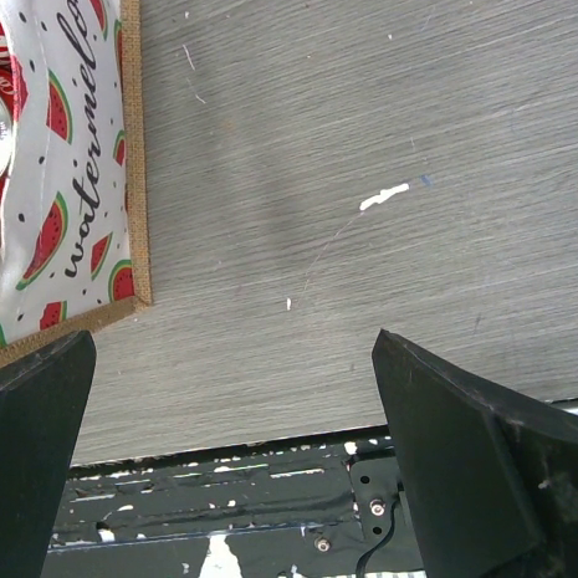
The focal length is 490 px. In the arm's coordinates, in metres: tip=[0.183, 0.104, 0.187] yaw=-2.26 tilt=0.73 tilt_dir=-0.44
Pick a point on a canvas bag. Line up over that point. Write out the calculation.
Canvas bag: pixel (26, 313)
Spot straight below the gripper: (295, 265)
Error right in the image ≈ -0.111 m
Error up in the image ≈ -0.008 m
Image right, in the arm's axes = (cos(yaw), sin(yaw)) = (cos(-2.26), sin(-2.26)) = (-0.636, -0.772)
Image up, in the arm's axes = (-sin(yaw), cos(yaw)) = (0.772, -0.636)
Move = error right × image right + error up × image up = -0.111 × (-0.636, -0.772) + (-0.008) × (0.772, -0.636) = (0.064, 0.091) m
Target = tip + move = (0.183, 0.104) + (0.064, 0.091) = (0.247, 0.195) m
Distance to move = √(0.064² + 0.091²) = 0.111 m
Lined up before moving (within 0.02 m)? 0.111 ≥ 0.02, so no
